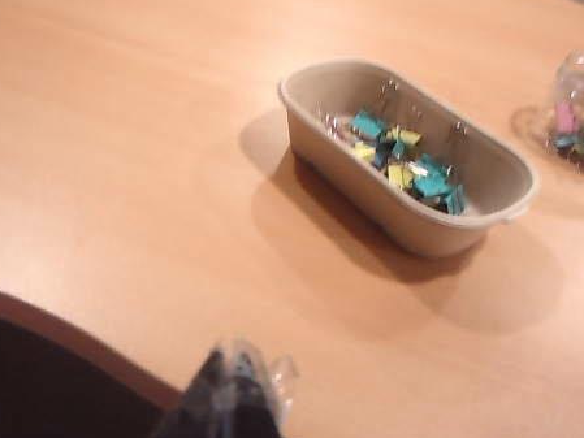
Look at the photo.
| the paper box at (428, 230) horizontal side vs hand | right |
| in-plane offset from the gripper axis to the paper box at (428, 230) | right by 9 cm, down by 14 cm |
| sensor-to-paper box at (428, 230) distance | 35 cm |
